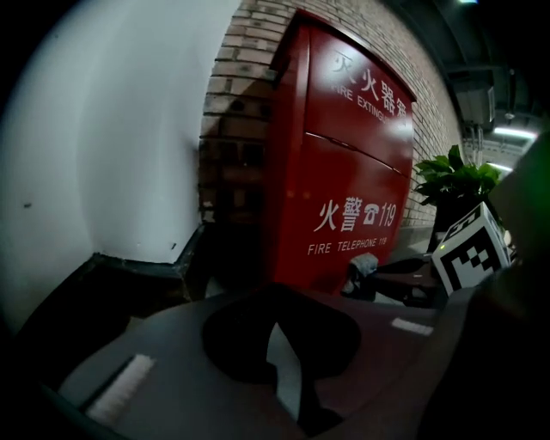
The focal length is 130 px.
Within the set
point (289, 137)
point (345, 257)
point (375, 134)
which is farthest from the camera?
point (345, 257)

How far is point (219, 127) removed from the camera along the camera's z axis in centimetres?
26.7

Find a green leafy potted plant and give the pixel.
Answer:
(455, 181)

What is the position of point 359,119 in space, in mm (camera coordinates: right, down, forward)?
(129, -155, 149)

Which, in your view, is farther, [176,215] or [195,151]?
[195,151]

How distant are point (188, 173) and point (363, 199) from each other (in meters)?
0.34

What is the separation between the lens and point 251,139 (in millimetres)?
297

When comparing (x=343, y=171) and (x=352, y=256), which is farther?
(x=352, y=256)

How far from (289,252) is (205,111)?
1.229 ft

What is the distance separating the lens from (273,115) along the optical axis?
229 millimetres

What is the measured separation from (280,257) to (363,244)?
7.25 inches

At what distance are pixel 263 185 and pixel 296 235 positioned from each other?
0.591 feet

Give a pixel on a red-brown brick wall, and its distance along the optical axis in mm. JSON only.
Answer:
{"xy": [241, 104], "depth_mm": 259}

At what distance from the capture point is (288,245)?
18.1 cm

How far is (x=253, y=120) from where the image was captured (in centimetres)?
28.2

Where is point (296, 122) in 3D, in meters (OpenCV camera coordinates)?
(0.024, -0.116, 0.133)

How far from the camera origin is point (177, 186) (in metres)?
0.19

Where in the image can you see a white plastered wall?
(112,145)

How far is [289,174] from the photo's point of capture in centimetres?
15.1

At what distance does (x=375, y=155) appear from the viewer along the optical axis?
0.581 ft
